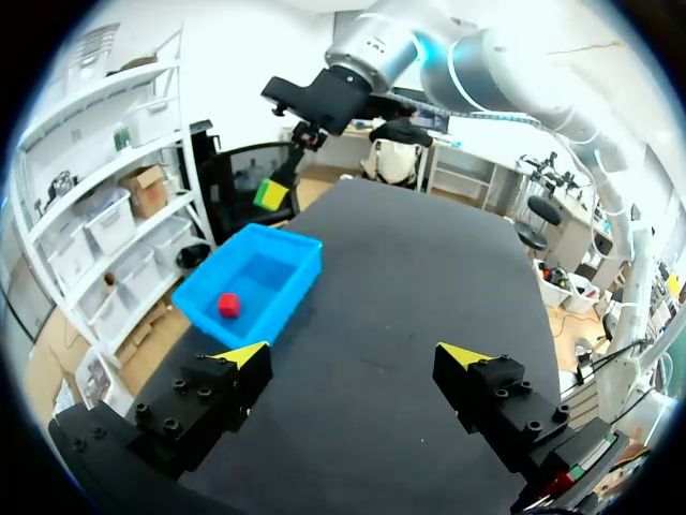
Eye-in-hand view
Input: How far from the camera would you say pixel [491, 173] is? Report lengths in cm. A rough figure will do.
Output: 236 cm from the camera.
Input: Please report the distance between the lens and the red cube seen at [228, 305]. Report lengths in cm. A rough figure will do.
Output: Somewhere near 32 cm.
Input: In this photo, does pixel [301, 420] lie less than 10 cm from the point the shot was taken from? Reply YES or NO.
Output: NO
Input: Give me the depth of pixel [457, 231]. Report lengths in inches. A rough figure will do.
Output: Roughly 24 in from the viewpoint.
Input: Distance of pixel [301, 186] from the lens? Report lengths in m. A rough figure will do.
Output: 2.52 m or so.
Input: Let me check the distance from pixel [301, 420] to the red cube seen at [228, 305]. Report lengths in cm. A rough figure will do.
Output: Looks like 21 cm.
